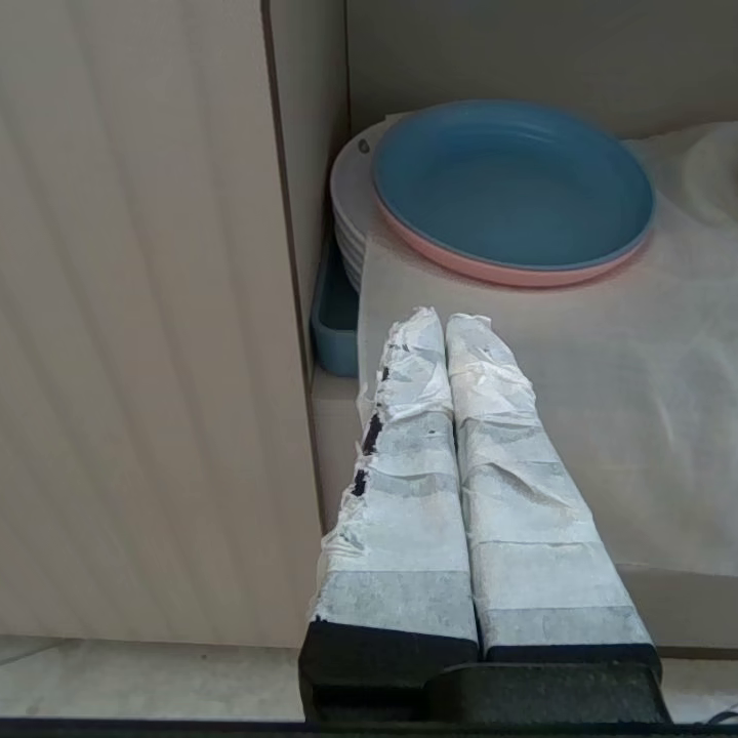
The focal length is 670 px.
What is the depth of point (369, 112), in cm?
65.0
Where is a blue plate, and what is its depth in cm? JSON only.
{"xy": [506, 180], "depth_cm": 48.2}
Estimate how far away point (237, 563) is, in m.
0.529
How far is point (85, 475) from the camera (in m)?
0.452
